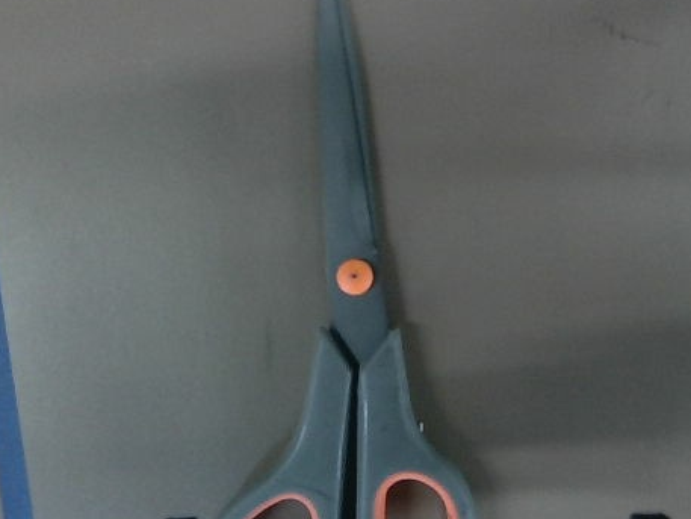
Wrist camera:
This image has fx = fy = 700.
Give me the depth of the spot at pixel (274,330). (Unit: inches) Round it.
8 inches
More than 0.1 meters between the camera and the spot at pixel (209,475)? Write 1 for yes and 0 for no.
1
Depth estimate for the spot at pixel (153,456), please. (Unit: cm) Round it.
21 centimeters
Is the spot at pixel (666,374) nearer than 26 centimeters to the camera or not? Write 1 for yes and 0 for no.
1
